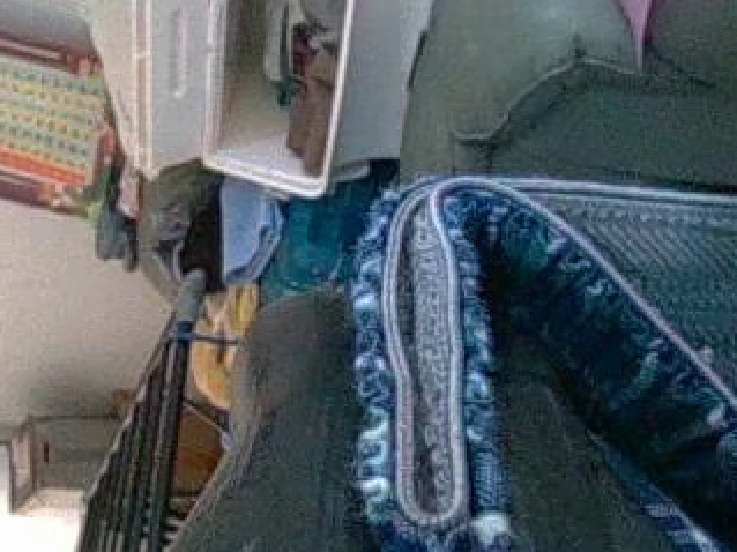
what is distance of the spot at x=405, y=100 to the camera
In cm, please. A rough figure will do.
About 119 cm.
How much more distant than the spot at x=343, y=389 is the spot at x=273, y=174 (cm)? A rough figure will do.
About 115 cm.
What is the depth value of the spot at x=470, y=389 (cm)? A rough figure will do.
About 7 cm.
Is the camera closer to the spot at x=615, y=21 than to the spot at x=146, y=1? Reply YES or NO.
YES.
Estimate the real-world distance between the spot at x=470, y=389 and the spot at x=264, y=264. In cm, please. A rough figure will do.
About 123 cm.
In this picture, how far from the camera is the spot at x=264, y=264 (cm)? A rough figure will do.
About 129 cm.
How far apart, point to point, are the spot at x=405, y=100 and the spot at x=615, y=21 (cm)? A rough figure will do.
About 36 cm.
